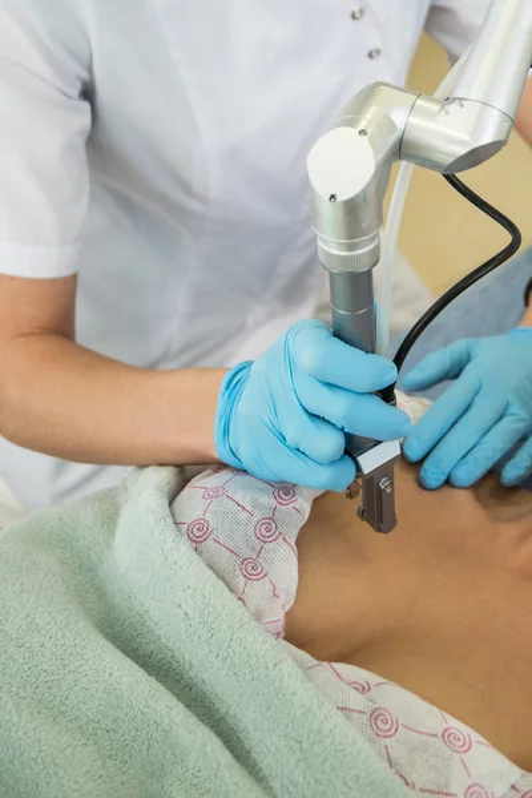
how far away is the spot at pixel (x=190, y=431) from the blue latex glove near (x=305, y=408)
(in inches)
about 4.1 in
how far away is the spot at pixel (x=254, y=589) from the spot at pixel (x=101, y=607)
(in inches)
about 4.0 in
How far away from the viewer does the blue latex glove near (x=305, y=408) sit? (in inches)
about 29.2 in
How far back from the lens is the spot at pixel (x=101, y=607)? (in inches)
about 29.3 in
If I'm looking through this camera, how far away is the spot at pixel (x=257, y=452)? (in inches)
about 30.3 in
